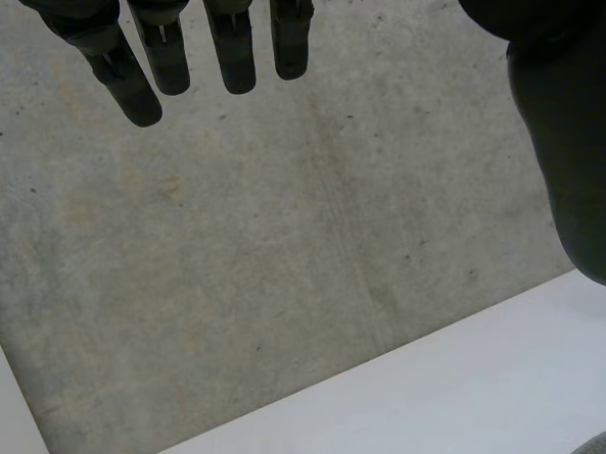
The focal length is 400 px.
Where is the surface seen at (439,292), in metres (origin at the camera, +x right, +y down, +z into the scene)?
(0.257, 0.123, 0.752)

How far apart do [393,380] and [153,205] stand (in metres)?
0.476

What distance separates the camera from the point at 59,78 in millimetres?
609

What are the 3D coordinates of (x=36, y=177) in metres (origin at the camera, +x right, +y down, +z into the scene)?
(-0.409, -0.077, 0.610)

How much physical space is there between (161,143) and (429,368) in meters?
0.558

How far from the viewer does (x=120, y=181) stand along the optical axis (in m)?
0.633

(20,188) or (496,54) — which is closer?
(20,188)

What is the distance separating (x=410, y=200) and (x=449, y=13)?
350 millimetres

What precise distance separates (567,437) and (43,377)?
718 mm

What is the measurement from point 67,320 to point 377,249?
0.526 m

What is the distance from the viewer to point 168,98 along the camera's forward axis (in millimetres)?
638

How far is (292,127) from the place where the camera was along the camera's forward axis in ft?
2.242

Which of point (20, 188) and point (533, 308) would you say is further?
point (533, 308)

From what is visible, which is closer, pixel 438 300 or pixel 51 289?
pixel 51 289

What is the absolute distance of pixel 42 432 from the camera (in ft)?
2.061

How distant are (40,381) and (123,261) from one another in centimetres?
22.6

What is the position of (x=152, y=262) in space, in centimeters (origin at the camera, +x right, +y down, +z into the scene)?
(-24.4, 5.8, 65.0)

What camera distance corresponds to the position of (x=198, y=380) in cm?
67.3

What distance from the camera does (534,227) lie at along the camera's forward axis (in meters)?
0.786

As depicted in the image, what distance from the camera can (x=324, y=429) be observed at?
0.573m

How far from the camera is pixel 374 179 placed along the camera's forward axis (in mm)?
717
